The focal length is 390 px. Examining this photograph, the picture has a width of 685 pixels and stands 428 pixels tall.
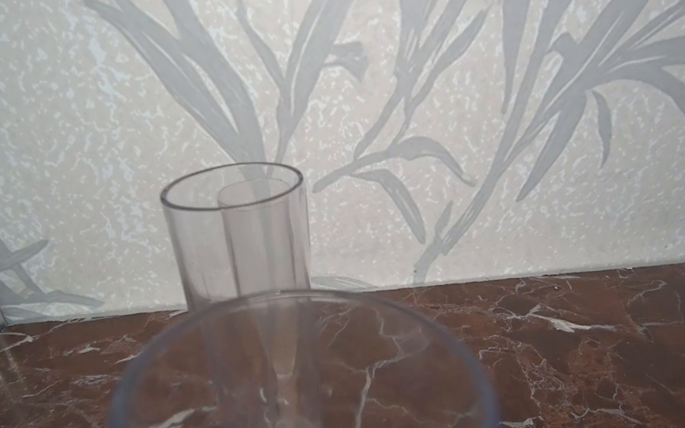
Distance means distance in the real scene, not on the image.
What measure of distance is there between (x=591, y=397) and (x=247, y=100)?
17.67 inches

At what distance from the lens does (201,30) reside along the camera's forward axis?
43.4 centimetres

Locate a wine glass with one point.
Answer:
(466,395)

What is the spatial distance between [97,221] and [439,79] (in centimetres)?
45.3

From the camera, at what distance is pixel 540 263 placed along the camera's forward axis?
0.602 m

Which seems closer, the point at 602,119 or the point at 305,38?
the point at 305,38

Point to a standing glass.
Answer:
(302, 334)

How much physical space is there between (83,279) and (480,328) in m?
0.510

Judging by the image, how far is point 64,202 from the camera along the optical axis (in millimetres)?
462

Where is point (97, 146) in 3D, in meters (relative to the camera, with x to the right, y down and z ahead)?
(-0.291, -0.074, 0.450)

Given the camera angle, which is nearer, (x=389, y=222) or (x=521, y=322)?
(x=521, y=322)

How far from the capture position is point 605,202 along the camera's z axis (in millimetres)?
588

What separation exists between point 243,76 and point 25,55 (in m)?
0.230

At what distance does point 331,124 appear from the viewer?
492mm

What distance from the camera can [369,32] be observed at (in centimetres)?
46.6

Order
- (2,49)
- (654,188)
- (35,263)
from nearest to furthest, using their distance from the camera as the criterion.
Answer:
1. (2,49)
2. (35,263)
3. (654,188)

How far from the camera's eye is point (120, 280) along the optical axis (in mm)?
506

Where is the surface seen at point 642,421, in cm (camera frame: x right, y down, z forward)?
(25.2, 16.6, 33.9)

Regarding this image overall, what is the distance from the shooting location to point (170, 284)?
1.703ft
